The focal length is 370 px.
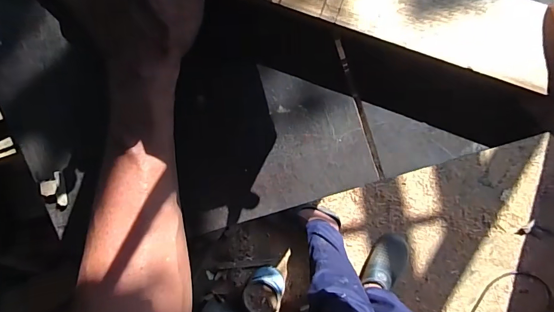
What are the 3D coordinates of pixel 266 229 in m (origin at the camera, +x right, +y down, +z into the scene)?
(-0.033, 0.237, 1.197)

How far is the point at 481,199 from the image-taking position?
1.12m

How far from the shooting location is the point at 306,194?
30.4 cm

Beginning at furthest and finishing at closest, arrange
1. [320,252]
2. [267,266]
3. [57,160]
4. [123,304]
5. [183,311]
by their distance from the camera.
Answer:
[267,266] → [320,252] → [57,160] → [183,311] → [123,304]

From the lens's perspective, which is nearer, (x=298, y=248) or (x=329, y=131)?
(x=329, y=131)

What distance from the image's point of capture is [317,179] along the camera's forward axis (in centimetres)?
30.1

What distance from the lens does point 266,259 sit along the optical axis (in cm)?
122.6

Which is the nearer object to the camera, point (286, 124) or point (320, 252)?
point (286, 124)

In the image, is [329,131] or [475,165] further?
[475,165]

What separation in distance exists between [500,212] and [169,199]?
1.13 metres

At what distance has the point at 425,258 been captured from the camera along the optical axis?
116.3 cm

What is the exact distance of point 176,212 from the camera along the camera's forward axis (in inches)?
10.85

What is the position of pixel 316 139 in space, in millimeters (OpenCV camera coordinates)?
(31, -13, 297)

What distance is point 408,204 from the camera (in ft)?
3.75

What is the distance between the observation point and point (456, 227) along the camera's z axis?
1.13 metres

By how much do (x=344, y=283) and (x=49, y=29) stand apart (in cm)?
77.5

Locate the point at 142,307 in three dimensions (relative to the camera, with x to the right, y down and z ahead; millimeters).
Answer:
(-92, 104, 249)

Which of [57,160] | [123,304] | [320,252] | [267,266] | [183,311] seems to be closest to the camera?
[123,304]

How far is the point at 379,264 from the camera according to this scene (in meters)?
1.12

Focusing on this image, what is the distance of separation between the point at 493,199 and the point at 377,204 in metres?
0.34

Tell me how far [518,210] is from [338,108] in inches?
41.80

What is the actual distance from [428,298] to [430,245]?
17.4cm

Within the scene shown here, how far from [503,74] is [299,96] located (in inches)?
5.47
